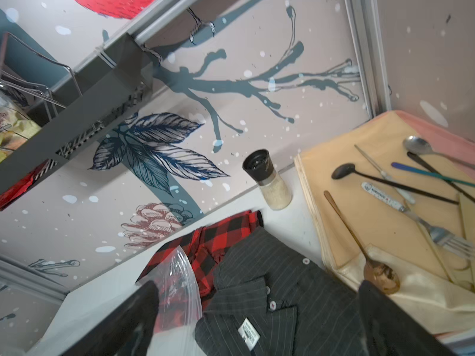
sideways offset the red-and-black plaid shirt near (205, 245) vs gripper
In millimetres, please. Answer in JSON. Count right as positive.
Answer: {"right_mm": -119}
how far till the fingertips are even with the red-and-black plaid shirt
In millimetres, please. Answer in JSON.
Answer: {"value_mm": 301}
